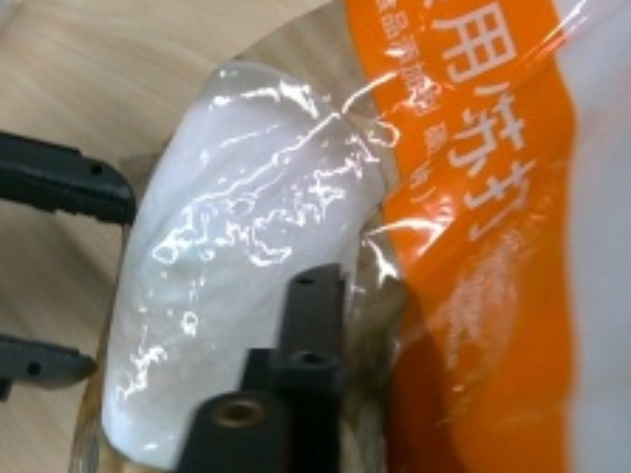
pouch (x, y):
[465, 143]
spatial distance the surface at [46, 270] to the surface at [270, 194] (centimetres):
13.8
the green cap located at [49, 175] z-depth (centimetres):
not in frame
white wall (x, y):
no white wall in view
